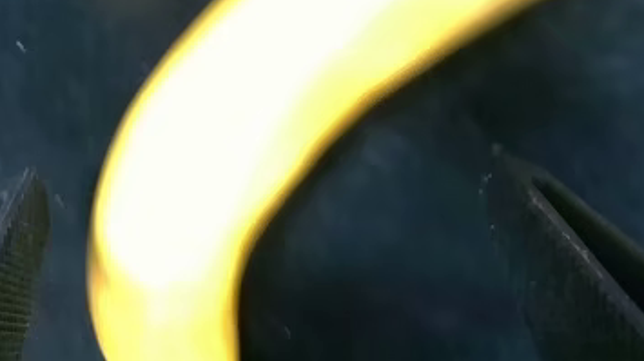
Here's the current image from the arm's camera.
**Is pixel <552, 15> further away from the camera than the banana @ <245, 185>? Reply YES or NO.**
YES.

